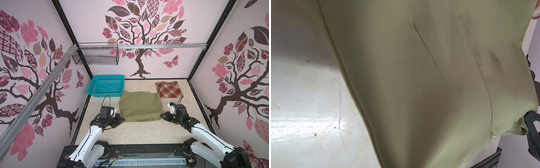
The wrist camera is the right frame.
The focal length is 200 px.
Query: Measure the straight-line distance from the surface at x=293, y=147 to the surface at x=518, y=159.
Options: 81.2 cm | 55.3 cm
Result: 81.2 cm
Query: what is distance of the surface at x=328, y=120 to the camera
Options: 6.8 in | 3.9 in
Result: 6.8 in
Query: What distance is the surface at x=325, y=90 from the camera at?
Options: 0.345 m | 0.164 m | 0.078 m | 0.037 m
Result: 0.164 m
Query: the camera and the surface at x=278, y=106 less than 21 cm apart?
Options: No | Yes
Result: Yes
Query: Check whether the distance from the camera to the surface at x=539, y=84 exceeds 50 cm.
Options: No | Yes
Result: Yes
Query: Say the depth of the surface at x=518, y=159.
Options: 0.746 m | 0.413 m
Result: 0.746 m
